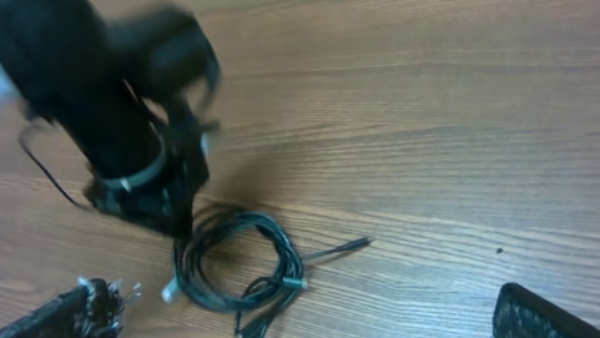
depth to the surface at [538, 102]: 46.0 centimetres
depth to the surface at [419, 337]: 39.2 centimetres
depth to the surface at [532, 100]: 46.5 centimetres
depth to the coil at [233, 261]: 50.0 centimetres
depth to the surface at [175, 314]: 49.4 centimetres
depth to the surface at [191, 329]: 47.7 centimetres
